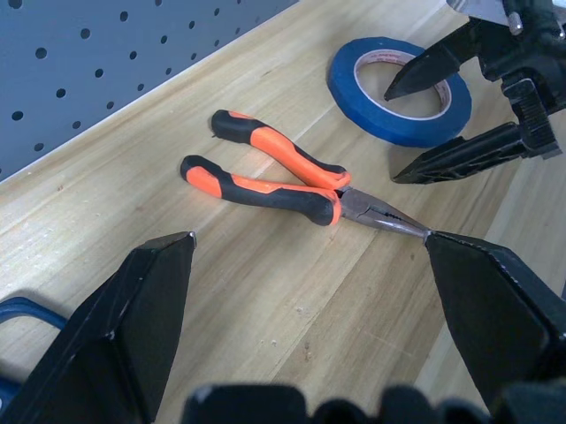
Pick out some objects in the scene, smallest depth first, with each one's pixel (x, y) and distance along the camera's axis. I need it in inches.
blue pegboard: [66, 66]; 7.1 in
orange and black pliers: [327, 196]; 7.8 in
blue tape roll: [455, 99]; 10.5 in

